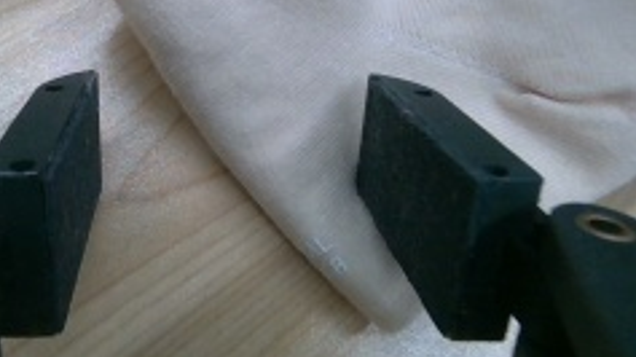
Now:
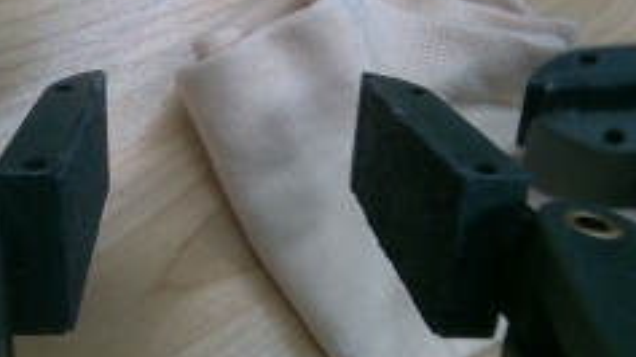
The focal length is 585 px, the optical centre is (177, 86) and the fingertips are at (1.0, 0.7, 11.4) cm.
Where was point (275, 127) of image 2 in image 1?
[210, 14]
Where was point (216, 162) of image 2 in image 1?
[157, 64]
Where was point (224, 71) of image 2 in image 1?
out of view
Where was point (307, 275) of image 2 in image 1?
[272, 174]
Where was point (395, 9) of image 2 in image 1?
out of view
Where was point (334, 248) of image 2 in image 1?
[301, 140]
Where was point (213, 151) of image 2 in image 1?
[152, 53]
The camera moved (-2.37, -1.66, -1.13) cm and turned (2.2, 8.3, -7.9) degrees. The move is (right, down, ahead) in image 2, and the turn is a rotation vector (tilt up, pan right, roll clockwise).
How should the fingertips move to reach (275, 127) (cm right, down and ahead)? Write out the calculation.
Same point in image 1: (210, 14)
Lens distortion: small
With the camera's turn undone = (210, 14) rotated by (-2.2, -8.3, 7.9) degrees = (133, 36)
Disparity in x = 133 - 275 = -142 px
Pixels from centre = 133 - 177 = -44 px
Depth = (focal length * move right - pixels from centre * move ahead) / disparity = (585 * (-2.37) - (-44) * (-1.13)) / (-142) = (-1386.45 - 49.72) / (-142) = -1436.17 / (-142) = 10.1 cm
Right of the camera = (x - centre x) * depth / focal length = (275 - 177) * 10.1 / 585 = 1.7 cm
Down from the camera = (y - centre y) * depth / focal length = (127 - 86) * 10.1 / 585 = 0.7 cm
From the fingertips = (right, down, depth) - fingertips = (1.7, 0.7, 10.1) - (1.0, 0.7, 11.4) = (0.7, 0.0, -1.3) cm
Would closing now pinch that exact spot? yes
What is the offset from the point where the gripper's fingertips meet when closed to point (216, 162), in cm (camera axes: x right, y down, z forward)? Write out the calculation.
Same point in image 1: (157, 64)
Lens distortion: small
With the camera's turn undone = (157, 64) rotated by (-2.2, -8.3, 7.9) degrees = (73, 78)
Disparity in x = 73 - 216 = -143 px
Pixels from centre = 73 - 177 = -104 px
Depth = (focal length * move right - pixels from centre * move ahead) / disparity = (585 * (-2.37) - (-104) * (-1.13)) / (-143) = (-1386.45 - 117.52) / (-143) = -1503.97 / (-143) = 10.5 cm
Right of the camera = (x - centre x) * depth / focal length = (216 - 177) * 10.5 / 585 = 0.7 cm
Down from the camera = (y - centre y) * depth / focal length = (162 - 86) * 10.5 / 585 = 1.4 cm
From the fingertips = (right, down, depth) - fingertips = (0.7, 1.4, 10.5) - (1.0, 0.7, 11.4) = (-0.3, 0.7, -0.9) cm
Would closing now pinch that exact spot? yes
